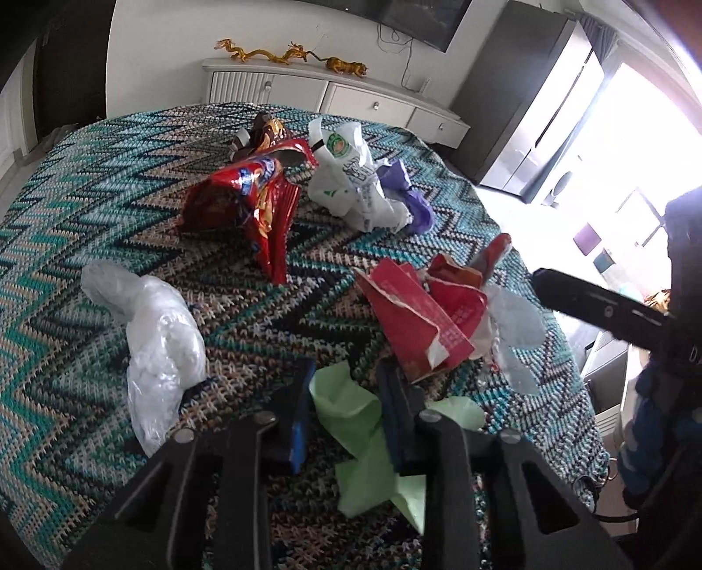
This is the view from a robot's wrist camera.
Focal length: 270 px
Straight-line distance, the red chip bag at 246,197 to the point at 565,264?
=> around 256cm
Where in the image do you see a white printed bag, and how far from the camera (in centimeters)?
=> 351,184, 17cm
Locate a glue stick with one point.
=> not in this picture
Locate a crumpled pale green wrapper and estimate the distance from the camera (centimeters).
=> 351,443, 10cm
